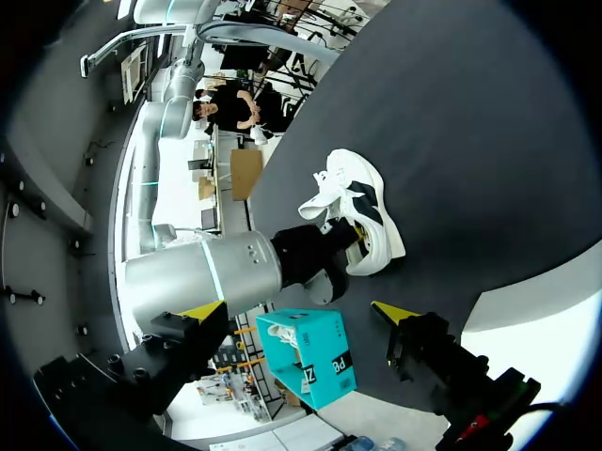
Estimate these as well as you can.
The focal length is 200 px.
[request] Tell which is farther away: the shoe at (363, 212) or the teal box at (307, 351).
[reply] teal box
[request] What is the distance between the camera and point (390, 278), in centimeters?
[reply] 38.3
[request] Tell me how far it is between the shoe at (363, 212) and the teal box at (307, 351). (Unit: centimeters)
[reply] 37.4
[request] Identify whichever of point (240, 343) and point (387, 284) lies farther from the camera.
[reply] point (240, 343)
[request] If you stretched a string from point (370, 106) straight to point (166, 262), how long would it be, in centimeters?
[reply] 48.0
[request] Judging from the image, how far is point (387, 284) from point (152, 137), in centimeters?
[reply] 75.8
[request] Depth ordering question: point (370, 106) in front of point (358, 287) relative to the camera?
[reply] yes
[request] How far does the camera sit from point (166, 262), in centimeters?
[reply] 16.6
